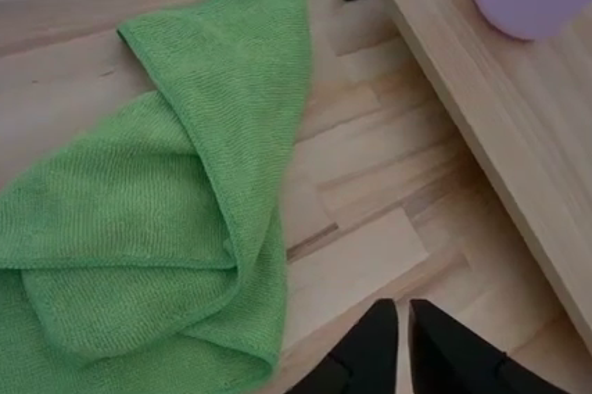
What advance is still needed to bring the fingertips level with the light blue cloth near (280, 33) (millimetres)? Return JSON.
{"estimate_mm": null}
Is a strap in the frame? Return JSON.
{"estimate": false}
